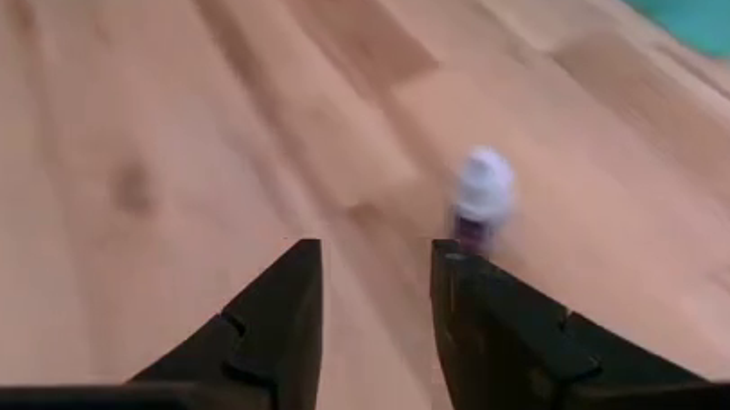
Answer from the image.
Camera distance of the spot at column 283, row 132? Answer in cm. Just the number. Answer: 26.4
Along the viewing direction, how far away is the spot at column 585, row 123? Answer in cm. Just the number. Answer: 25.4
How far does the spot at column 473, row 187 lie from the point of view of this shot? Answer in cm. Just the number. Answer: 18.9
